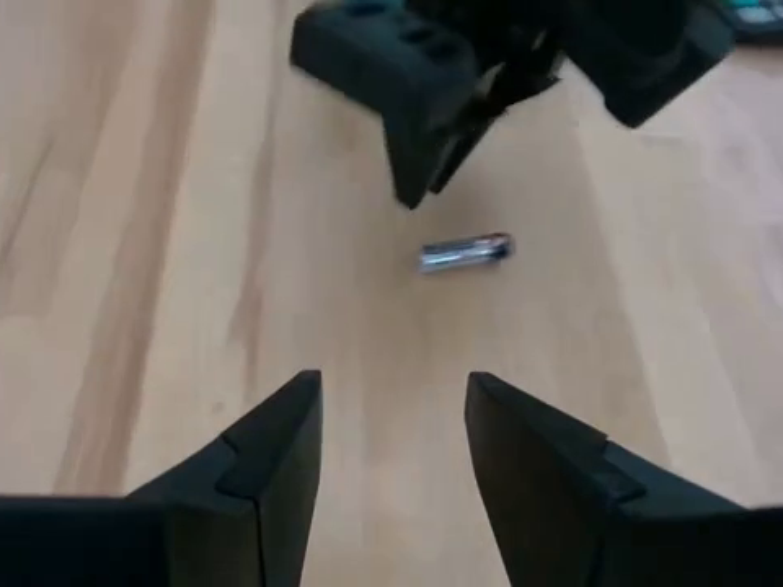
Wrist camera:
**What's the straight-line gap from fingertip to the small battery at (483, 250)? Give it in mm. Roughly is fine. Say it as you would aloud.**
One hundred eighty-nine millimetres.

